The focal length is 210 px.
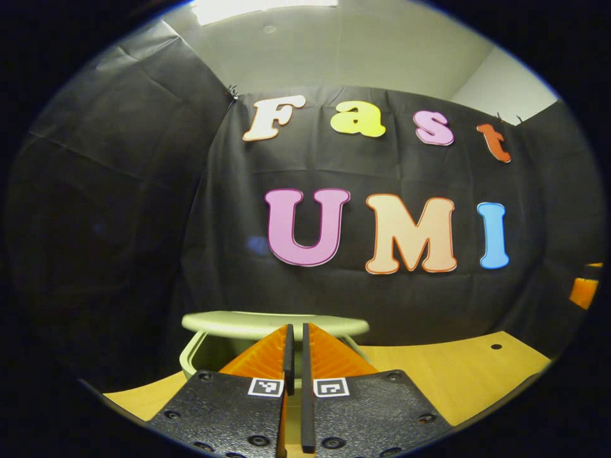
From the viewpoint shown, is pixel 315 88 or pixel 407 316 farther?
pixel 315 88

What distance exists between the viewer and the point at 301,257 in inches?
27.51

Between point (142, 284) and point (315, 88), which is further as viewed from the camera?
point (315, 88)

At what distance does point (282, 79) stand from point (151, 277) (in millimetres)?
1285

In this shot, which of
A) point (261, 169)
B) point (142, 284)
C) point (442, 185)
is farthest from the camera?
point (261, 169)

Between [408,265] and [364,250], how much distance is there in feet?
0.53

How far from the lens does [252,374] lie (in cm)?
7.4

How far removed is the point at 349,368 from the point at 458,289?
0.71 metres

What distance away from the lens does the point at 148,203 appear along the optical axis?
505mm

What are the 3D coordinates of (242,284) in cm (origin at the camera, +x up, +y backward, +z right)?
(-24.6, -74.9, -24.7)

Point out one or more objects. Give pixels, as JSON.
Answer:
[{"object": "wood table", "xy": [469, 374]}]

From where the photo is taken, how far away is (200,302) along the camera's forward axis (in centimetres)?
75.7

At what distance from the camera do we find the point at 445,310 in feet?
1.81

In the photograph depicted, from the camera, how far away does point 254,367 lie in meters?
0.08

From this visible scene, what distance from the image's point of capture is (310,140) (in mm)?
734

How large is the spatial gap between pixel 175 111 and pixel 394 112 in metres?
0.89

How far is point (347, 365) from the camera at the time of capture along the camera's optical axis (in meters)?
0.09

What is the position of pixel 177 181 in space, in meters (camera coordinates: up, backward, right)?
(0.203, -0.632, -0.474)
